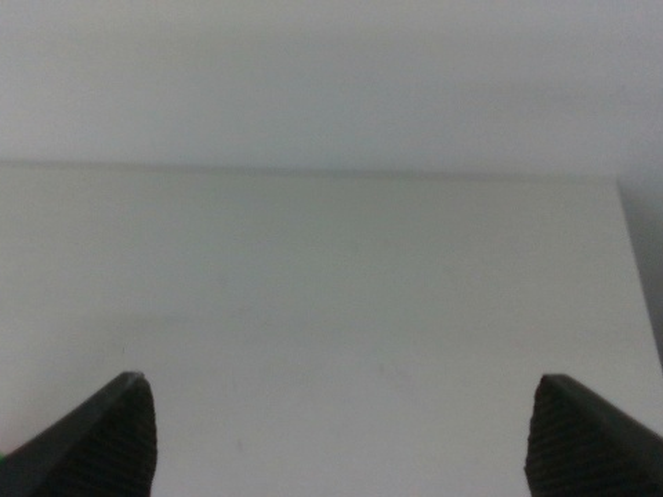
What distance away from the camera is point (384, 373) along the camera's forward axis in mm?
523

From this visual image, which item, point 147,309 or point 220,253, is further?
point 220,253

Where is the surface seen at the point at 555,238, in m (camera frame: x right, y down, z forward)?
(0.212, -0.010, 0.604)

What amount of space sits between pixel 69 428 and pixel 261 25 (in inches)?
19.35

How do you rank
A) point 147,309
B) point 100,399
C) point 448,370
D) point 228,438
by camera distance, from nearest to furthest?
point 100,399
point 228,438
point 448,370
point 147,309

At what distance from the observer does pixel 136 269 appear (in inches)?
23.21

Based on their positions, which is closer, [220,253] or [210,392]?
[210,392]

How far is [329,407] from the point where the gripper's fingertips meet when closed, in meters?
0.40

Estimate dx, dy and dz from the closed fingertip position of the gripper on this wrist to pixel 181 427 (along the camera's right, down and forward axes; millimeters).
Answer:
(-122, 111, 377)

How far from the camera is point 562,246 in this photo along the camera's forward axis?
1.963ft

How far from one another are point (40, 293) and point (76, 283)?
3.3 centimetres

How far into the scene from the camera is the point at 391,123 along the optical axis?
0.61 m

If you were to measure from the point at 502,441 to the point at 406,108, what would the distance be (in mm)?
305

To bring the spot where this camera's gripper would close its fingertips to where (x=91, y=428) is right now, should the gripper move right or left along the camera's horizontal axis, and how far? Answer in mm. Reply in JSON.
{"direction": "left", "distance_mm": 37}

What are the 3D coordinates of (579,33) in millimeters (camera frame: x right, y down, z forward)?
(203, -176, 525)

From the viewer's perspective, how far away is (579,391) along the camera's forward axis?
109 millimetres

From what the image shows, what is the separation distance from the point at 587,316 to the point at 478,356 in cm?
10.5

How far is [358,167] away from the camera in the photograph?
2.159ft

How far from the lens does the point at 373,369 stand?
0.53m

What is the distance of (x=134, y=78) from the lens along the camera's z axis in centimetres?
58.0

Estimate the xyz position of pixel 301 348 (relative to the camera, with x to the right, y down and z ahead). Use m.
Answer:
(-0.026, 0.086, 0.537)

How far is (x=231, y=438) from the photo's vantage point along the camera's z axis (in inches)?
19.30

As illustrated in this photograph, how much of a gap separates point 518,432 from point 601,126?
298 millimetres

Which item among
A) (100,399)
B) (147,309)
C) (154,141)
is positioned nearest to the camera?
(100,399)

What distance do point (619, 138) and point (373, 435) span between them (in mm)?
367

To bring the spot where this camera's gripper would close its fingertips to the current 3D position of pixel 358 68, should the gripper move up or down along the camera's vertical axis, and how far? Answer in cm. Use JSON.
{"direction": "up", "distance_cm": 19.4}

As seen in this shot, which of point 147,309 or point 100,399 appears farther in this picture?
point 147,309
